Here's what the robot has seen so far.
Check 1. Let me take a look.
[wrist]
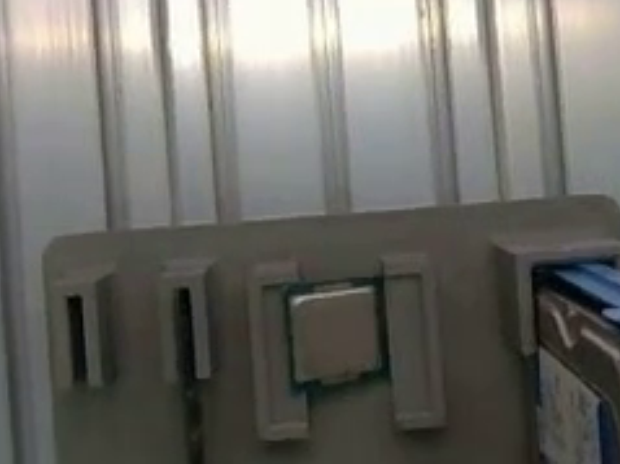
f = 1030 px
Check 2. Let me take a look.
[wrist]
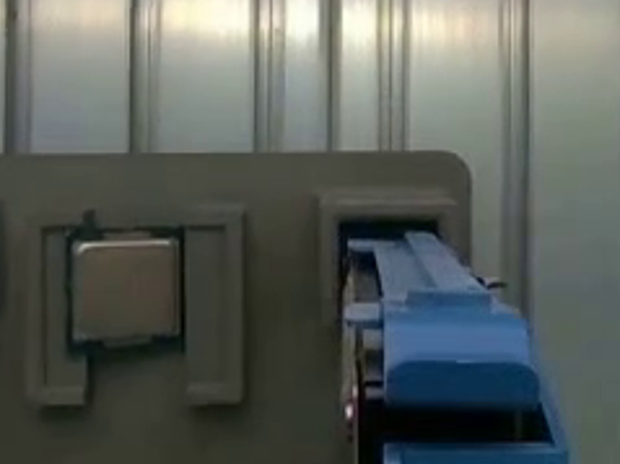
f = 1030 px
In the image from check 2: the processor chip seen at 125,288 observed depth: 310 mm
